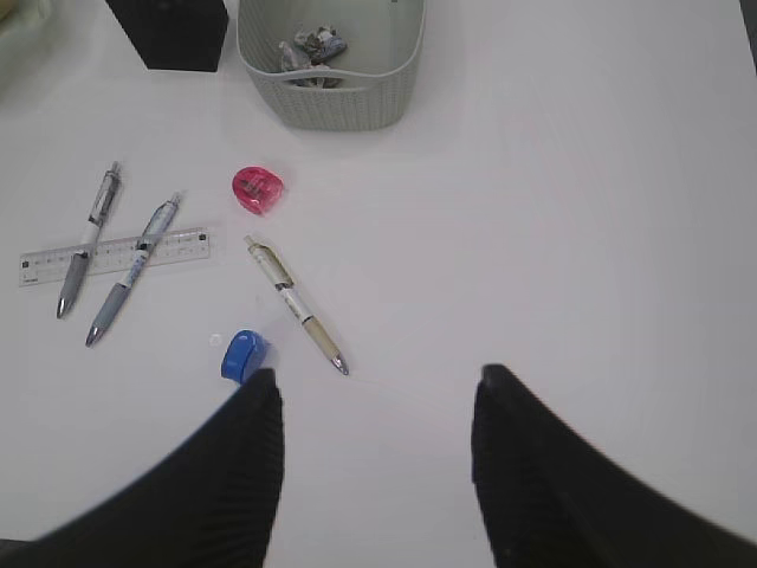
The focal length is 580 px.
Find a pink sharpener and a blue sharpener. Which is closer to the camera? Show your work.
Pink sharpener: pixel (256, 186), depth ≈ 50.9 cm
Blue sharpener: pixel (248, 348), depth ≈ 43.4 cm
Comparison: 43.4 < 50.9
Closer to the camera: blue sharpener
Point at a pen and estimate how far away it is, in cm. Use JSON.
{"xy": [261, 253], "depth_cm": 49.1}
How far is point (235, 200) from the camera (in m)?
0.52
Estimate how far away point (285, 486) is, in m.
0.43
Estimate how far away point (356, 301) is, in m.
0.48
